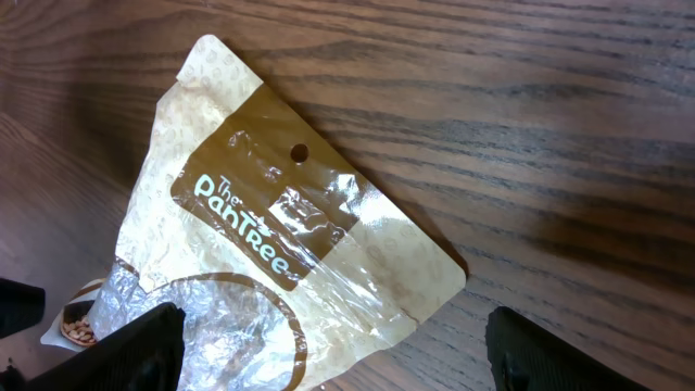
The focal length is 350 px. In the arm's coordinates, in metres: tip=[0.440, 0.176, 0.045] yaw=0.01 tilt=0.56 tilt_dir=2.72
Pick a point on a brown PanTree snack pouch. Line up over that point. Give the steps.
Brown PanTree snack pouch: at (266, 240)
Going straight down, the gripper lands at: (399, 269)
Gap right in the picture ≈ -0.053 m
Gap up in the picture ≈ 0.006 m
Picture right, in the arm's axes = (cos(yaw), sin(yaw)) = (cos(0.01), sin(0.01)) = (1.000, 0.010)
Picture up, in the arm's axes = (-sin(yaw), cos(yaw)) = (-0.010, 1.000)
Move = gap right * picture right + gap up * picture up = -0.053 * (1.000, 0.010) + 0.006 * (-0.010, 1.000) = (-0.053, 0.005) m
Goal = tip + move = (0.440, 0.176) + (-0.053, 0.005) = (0.387, 0.181) m
Distance to move = sqrt((-0.053)^2 + 0.005^2) = 0.053 m
Lined up to begin with (within 0.02 m)? 0.053 >= 0.02, so no
